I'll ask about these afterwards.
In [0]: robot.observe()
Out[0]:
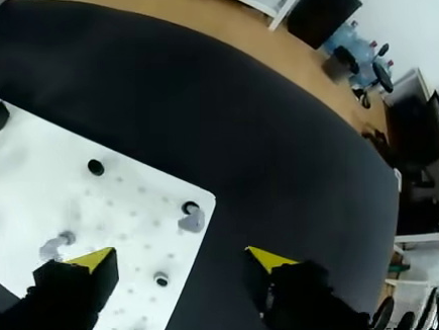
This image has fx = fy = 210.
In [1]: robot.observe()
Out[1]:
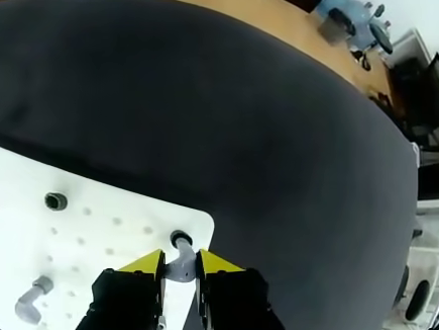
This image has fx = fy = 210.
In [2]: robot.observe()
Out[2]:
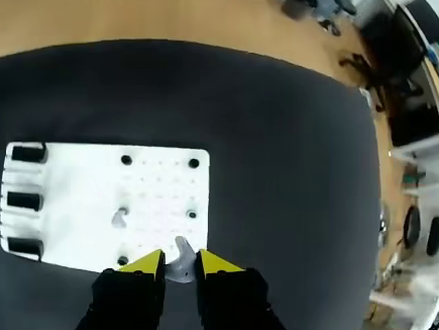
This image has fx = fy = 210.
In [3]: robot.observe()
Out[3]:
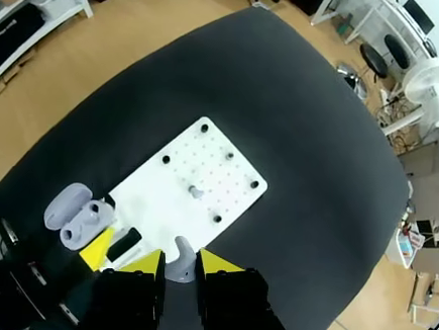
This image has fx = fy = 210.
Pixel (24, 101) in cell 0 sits 14 centimetres from the camera.
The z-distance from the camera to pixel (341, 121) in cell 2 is 36 centimetres.
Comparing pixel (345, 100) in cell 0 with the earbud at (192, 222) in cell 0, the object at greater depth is pixel (345, 100) in cell 0.
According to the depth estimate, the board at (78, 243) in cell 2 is 21 centimetres from the camera.
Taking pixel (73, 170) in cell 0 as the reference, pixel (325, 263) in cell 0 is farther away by 7 centimetres.
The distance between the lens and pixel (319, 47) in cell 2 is 148 centimetres.
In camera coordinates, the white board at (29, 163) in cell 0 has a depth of 13 centimetres.
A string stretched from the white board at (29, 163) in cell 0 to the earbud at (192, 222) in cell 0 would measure 15 centimetres.
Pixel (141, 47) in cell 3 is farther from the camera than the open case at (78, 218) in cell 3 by 110 centimetres.
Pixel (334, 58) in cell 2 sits 151 centimetres from the camera.
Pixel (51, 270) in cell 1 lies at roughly 9 centimetres from the camera.
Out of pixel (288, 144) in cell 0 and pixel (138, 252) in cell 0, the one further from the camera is pixel (288, 144) in cell 0.
